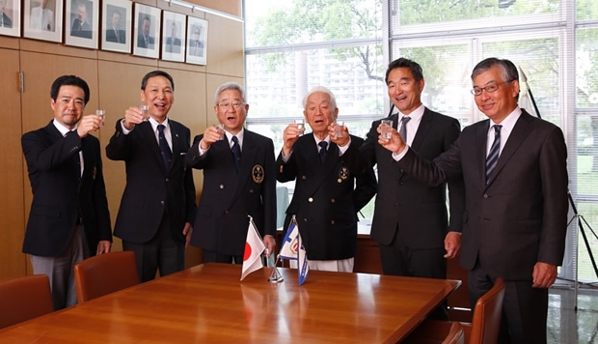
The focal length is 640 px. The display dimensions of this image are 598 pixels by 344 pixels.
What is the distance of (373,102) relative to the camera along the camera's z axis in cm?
777

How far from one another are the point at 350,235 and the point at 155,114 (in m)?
1.44

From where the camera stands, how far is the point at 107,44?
5973 mm

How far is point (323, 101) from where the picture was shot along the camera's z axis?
3.88 m

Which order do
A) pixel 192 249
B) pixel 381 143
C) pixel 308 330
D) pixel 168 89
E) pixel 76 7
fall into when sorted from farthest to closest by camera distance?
1. pixel 192 249
2. pixel 76 7
3. pixel 168 89
4. pixel 381 143
5. pixel 308 330

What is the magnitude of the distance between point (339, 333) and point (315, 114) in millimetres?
1948

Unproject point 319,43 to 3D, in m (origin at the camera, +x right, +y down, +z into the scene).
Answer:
(0.26, -1.61, 8.00)

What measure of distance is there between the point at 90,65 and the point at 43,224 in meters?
2.50

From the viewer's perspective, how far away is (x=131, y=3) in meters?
6.19

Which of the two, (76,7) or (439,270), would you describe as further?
(76,7)

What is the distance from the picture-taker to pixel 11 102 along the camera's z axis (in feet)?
16.7

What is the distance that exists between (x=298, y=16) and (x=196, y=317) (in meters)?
6.22

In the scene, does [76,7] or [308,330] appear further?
[76,7]

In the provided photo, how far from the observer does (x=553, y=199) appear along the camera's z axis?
2975 mm

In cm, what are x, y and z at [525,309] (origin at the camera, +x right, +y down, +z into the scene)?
(108, 66, 305)

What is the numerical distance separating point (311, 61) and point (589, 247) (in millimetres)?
3895

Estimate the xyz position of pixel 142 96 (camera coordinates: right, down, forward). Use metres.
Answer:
(-1.00, -0.49, 4.09)

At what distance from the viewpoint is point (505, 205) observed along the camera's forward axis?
121 inches

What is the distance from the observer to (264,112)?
8.42 metres

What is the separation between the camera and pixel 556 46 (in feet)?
22.4

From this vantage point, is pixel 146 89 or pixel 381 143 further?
pixel 146 89

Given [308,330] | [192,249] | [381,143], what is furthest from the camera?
[192,249]

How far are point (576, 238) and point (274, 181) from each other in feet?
13.4
